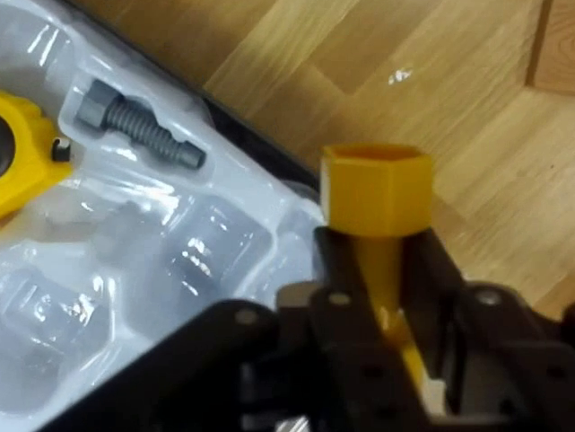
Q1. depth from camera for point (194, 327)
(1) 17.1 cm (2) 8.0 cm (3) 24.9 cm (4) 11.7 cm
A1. 4

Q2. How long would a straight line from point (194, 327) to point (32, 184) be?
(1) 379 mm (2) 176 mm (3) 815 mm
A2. 2

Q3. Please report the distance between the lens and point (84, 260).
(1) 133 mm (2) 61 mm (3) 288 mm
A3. 3

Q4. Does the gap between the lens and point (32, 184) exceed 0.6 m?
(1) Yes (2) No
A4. 2

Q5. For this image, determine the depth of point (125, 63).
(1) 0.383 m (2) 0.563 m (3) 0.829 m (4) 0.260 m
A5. 4

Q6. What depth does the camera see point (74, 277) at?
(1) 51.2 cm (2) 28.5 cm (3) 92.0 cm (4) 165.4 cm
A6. 2

